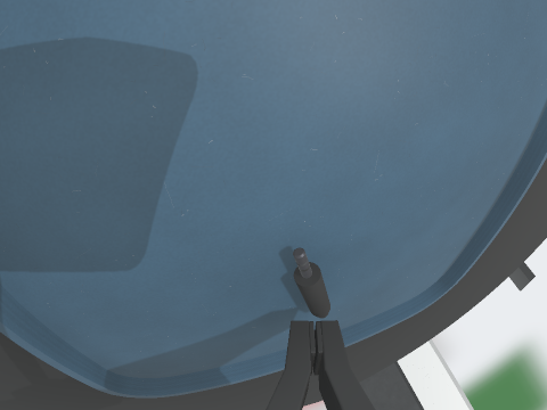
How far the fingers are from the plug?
About 33 mm

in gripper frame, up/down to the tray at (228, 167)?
Up by 75 mm

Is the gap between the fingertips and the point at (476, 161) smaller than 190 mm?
Yes

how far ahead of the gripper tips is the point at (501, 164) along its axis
About 34 mm

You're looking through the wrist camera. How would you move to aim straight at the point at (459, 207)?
Right by 68 mm and up by 40 mm

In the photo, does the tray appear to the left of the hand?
Yes

